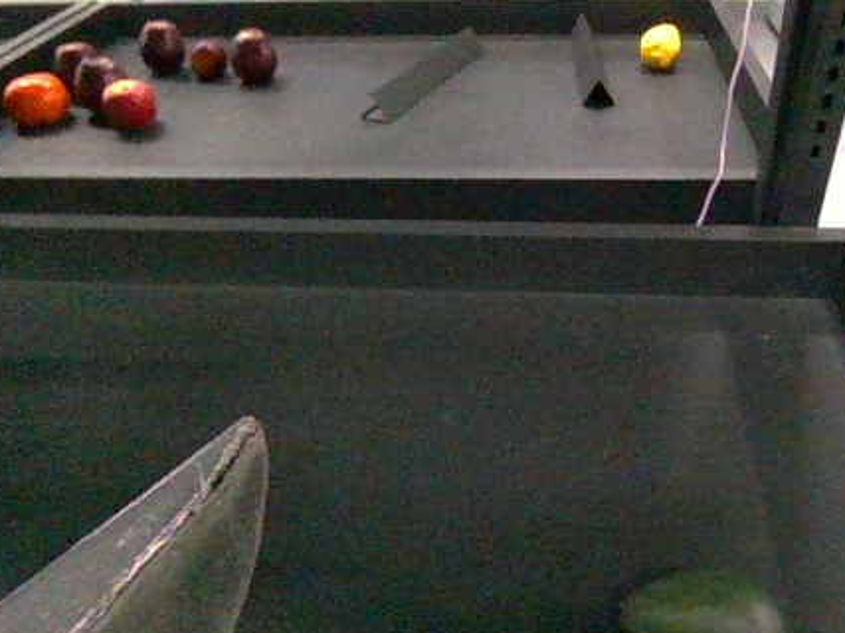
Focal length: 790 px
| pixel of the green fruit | column 705, row 618 |
